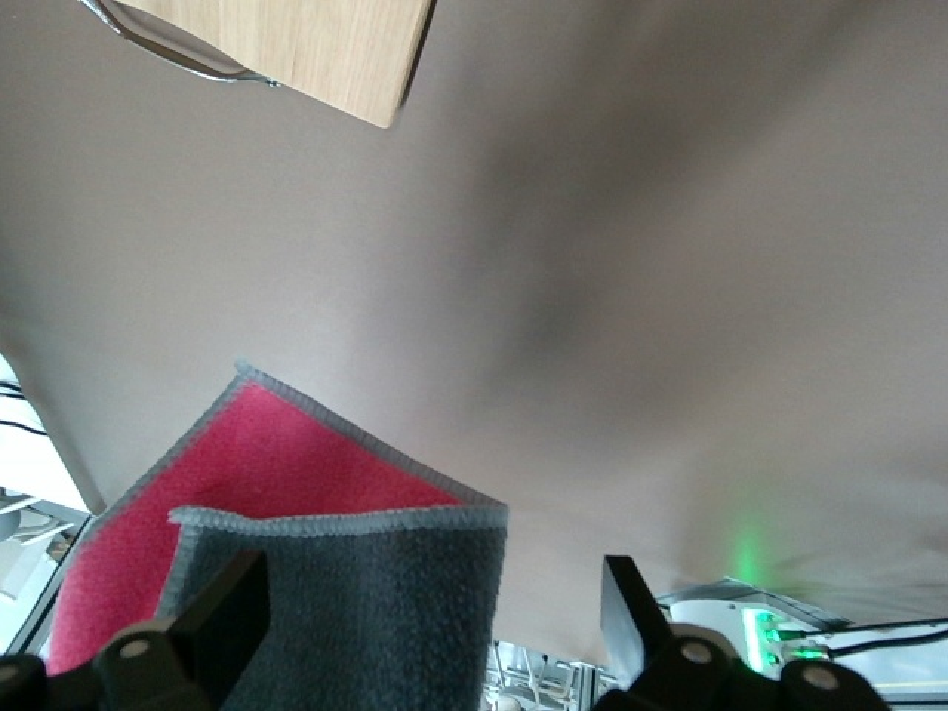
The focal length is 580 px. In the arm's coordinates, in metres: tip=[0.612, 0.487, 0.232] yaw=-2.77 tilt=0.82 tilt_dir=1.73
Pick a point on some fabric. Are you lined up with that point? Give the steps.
Fabric: pixel (366, 532)
Where the gripper would land if lowered straight down: (439, 566)
Offset right in the image ≈ -0.021 m
Offset up in the image ≈ 0.009 m
Image right, in the arm's axes = (cos(yaw), sin(yaw)) = (cos(-2.77), sin(-2.77)) = (-0.932, -0.363)
Image up, in the arm's axes = (-sin(yaw), cos(yaw)) = (0.363, -0.932)
Move = offset right × image right + offset up × image up = -0.021 × (-0.932, -0.363) + 0.009 × (0.363, -0.932) = (0.023, -0.001) m
Goal = tip + move = (0.612, 0.487) + (0.023, -0.001) = (0.635, 0.486) m
Length of the move = √(0.023² + (-0.001)²) = 0.023 m
Lined up (within 0.02 m)? 0.023 ≥ 0.02, so no
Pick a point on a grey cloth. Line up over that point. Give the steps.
Grey cloth: pixel (382, 599)
Where the gripper would land if lowered straight down: (439, 566)
Offset right in the image ≈ -0.012 m
Offset up in the image ≈ 0.006 m (as if seen from straight overhead; perspective puts the point's pixel below the landing spot)
Image right, in the arm's axes = (cos(yaw), sin(yaw)) = (cos(-2.77), sin(-2.77)) = (-0.932, -0.363)
Image up, in the arm's axes = (-sin(yaw), cos(yaw)) = (0.363, -0.932)
Move = offset right × image right + offset up × image up = -0.012 × (-0.932, -0.363) + 0.006 × (0.363, -0.932) = (0.013, -0.001) m
Goal = tip + move = (0.612, 0.487) + (0.013, -0.001) = (0.625, 0.486) m
Length of the move = √(0.013² + (-0.001)²) = 0.013 m
Lined up before the move (within 0.02 m)? 0.013 < 0.02, so yes
